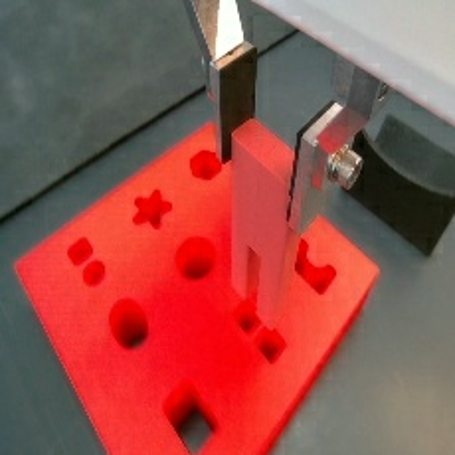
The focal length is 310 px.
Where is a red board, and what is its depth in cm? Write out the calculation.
Location: (139, 309)
Edge pixels: (115, 189), (284, 421)
Size in pixels = √((284 - 115)² + (421 - 189)²) = 287 px
True size ≈ 22.9 cm
Depth = focal length · true size / size in pixels = 310 · 22.9 / 287 = 24.7 cm
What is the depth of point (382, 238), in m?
0.36
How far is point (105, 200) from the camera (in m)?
0.31
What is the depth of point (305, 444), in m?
0.25
